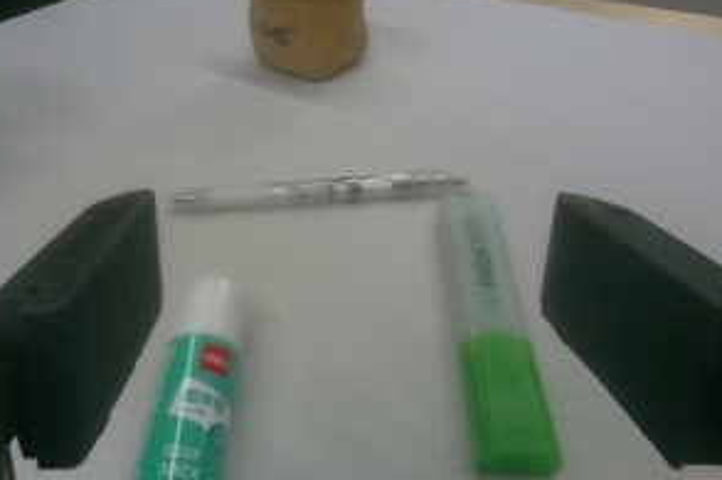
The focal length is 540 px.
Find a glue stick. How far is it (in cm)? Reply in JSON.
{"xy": [186, 439], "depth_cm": 15.0}
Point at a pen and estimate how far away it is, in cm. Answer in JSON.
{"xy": [412, 183], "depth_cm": 26.9}
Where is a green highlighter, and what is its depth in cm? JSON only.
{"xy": [508, 412], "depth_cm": 15.8}
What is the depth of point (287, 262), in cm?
23.6
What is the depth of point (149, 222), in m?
0.091
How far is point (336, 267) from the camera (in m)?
0.231
